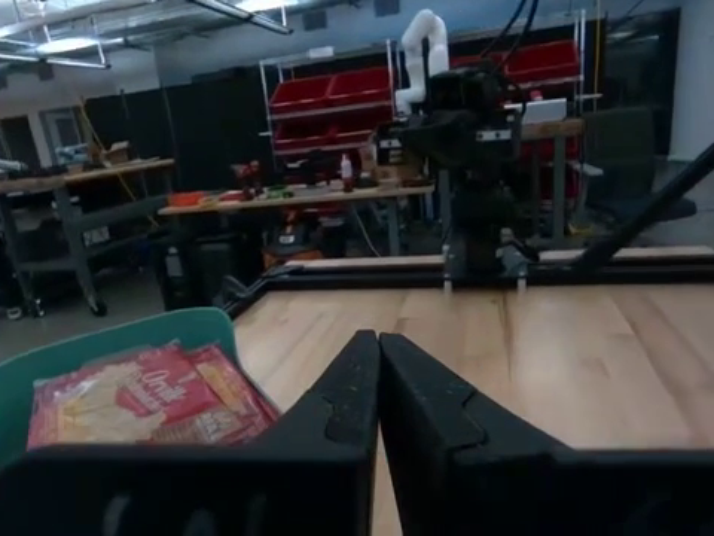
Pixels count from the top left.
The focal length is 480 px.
Say the depth of the point at (42, 131).
Options: 31.9 feet | 3.5 feet | 7.3 feet | 15.3 feet
15.3 feet

Determine whether the point at (710, 160) or the point at (595, 192) is closer to the camera.
Options: the point at (710, 160) | the point at (595, 192)
the point at (710, 160)

Does the point at (702, 84) sit beyond the 30 feet mark from the camera?
Options: Yes | No
No

Which is further into the scene, the point at (628, 256) or the point at (34, 302)?
Options: the point at (628, 256) | the point at (34, 302)
the point at (34, 302)

